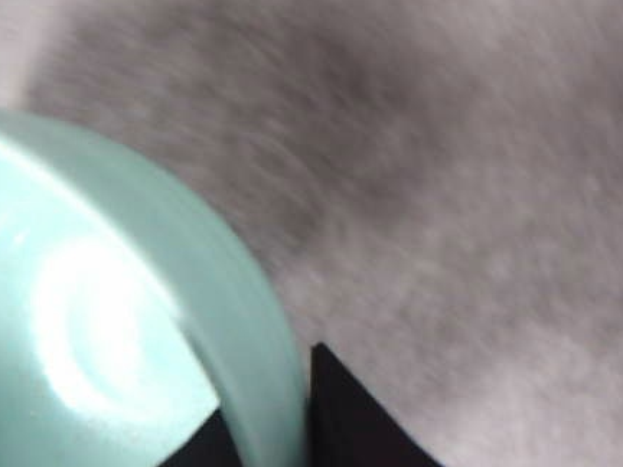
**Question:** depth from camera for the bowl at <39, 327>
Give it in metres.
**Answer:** 0.143 metres.

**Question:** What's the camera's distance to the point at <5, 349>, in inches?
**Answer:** 5.6 inches.

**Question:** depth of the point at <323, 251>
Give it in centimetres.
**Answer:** 14.0 centimetres.

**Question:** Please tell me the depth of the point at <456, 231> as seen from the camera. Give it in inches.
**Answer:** 5.2 inches.

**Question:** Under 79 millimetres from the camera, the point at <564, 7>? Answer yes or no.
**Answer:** No.

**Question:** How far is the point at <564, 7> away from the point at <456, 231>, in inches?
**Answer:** 1.8 inches.

